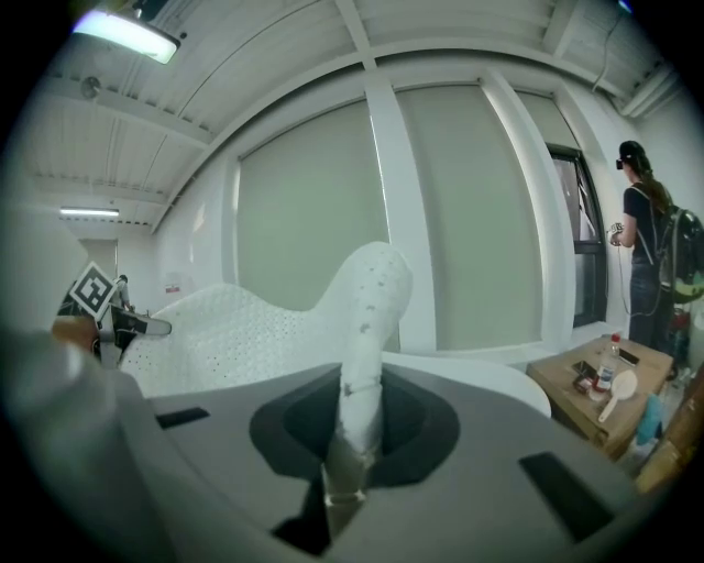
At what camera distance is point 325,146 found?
1.162 m

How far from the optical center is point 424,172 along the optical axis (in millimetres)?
951

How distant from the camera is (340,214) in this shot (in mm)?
1156

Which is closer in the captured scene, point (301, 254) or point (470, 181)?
point (470, 181)

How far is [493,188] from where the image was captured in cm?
82.5

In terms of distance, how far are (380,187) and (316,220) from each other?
53.2 centimetres

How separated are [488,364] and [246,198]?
237.5 cm

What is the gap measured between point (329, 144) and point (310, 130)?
32.4cm

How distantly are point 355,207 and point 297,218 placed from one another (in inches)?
19.80

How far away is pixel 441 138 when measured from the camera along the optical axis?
2.903 ft

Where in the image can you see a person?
(648, 263)

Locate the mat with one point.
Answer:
(237, 330)

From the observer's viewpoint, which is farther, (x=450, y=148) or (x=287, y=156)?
(x=287, y=156)

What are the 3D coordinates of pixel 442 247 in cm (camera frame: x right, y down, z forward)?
(52.4, -20.3, 96.4)

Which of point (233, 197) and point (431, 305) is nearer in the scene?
point (431, 305)

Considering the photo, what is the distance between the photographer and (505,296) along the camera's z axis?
85.3cm

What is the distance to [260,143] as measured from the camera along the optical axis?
1.353 m

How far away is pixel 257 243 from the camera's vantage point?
55.75 inches

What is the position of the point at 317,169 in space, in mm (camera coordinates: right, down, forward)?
(-338, -906, 1193)
